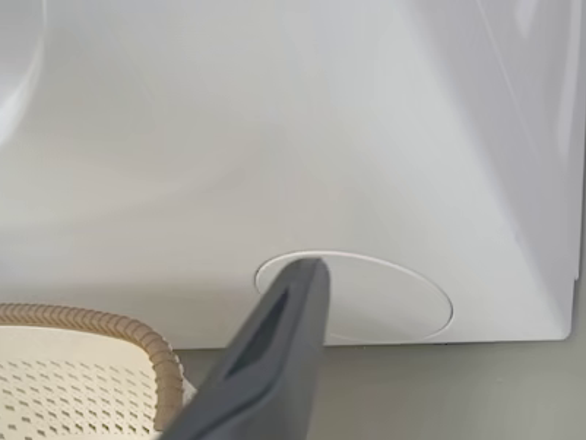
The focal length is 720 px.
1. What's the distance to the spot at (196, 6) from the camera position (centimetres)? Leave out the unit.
22.5
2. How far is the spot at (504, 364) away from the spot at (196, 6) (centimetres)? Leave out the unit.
27.0
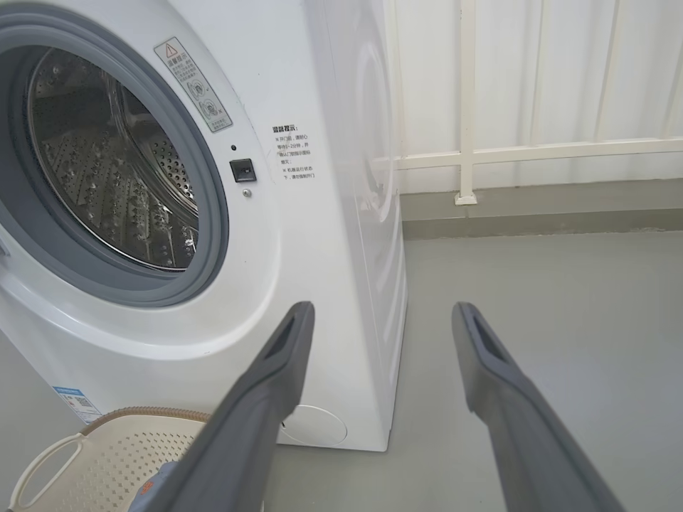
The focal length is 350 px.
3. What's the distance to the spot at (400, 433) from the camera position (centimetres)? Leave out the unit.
54.7
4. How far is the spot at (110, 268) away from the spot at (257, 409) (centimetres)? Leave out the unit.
54.3
